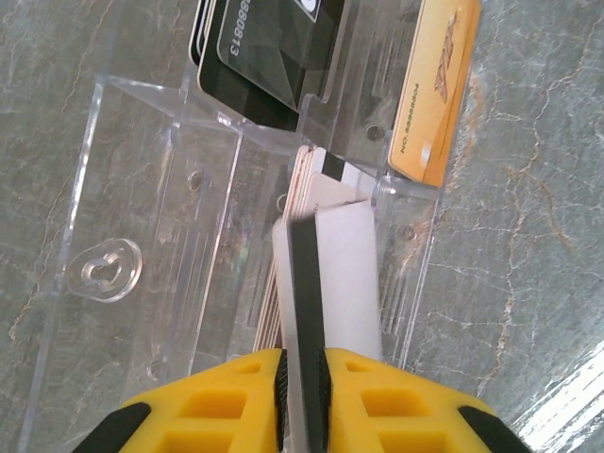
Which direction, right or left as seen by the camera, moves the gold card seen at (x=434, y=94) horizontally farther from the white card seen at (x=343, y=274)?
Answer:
right
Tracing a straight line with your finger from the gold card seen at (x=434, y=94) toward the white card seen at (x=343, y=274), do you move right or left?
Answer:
left
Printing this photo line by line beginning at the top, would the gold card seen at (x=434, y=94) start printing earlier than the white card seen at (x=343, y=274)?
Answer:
yes
